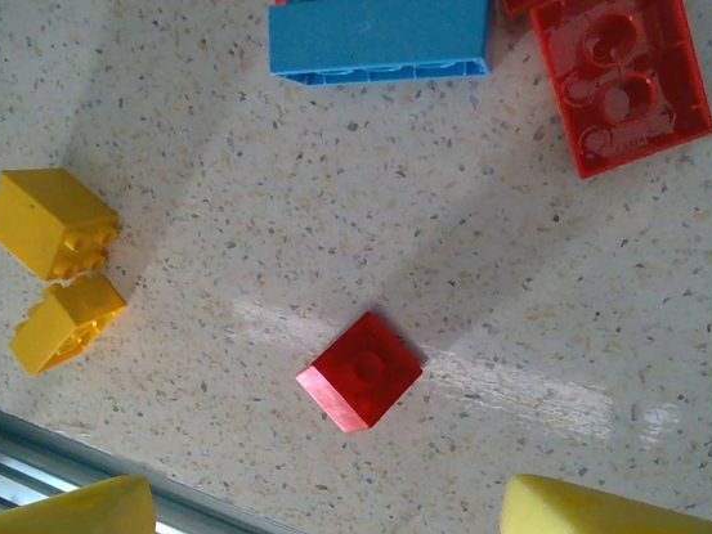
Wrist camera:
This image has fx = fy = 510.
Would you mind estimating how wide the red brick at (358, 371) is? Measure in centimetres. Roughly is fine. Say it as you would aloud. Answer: four centimetres
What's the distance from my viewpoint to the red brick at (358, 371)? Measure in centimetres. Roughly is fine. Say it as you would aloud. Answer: nineteen centimetres
